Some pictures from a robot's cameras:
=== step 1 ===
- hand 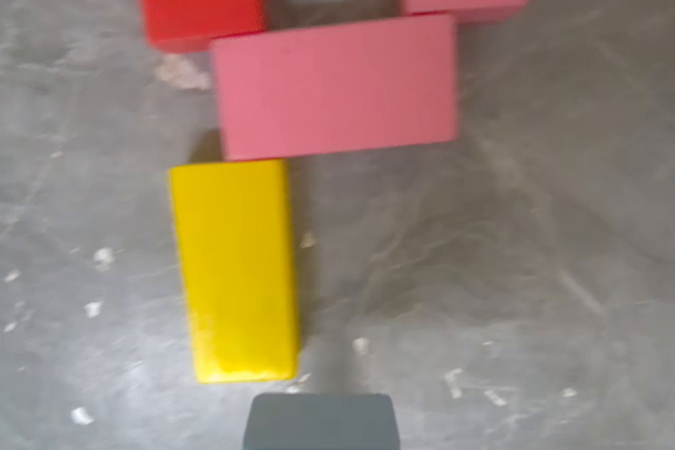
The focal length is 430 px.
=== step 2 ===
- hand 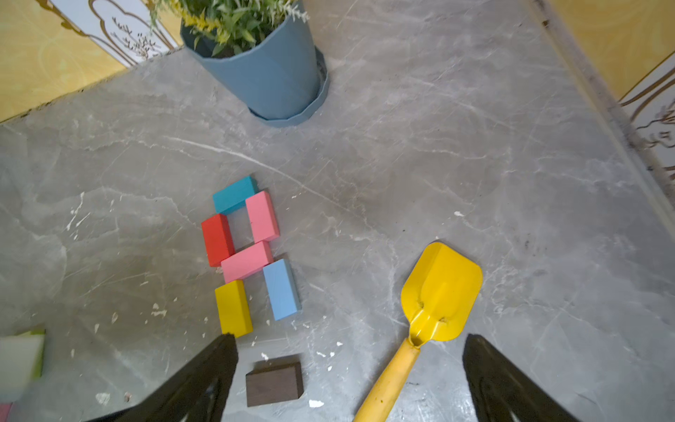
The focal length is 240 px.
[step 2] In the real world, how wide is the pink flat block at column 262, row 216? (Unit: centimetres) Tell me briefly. The pink flat block at column 262, row 216: about 3.5 centimetres.
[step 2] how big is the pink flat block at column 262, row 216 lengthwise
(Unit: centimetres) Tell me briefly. 6.3 centimetres.
